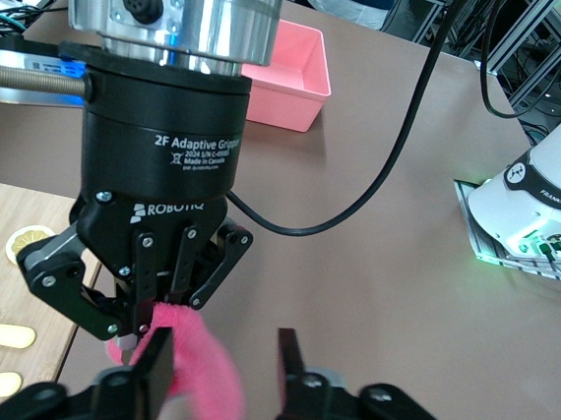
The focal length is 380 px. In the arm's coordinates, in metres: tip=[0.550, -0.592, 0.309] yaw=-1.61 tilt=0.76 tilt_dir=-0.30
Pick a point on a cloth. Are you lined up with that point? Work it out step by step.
Cloth: pixel (205, 372)
Where the gripper would land if lowered vertically: (207, 376)
Offset right in the image ≈ -0.001 m
Offset up in the image ≈ 0.002 m
Image right, in the arm's axes = (cos(yaw), sin(yaw)) = (cos(-1.61), sin(-1.61)) = (-0.039, -0.999)
Image up, in the arm's axes = (-sin(yaw), cos(yaw)) = (0.999, -0.039)
Move = offset right × image right + offset up × image up = -0.001 × (-0.039, -0.999) + 0.002 × (0.999, -0.039) = (0.002, 0.001) m
Goal = tip + move = (0.550, -0.592) + (0.002, 0.001) = (0.552, -0.591) m
Length of the move = √(0.002² + 0.001²) = 0.002 m
Lined up (within 0.02 m)? 0.002 < 0.02, so yes
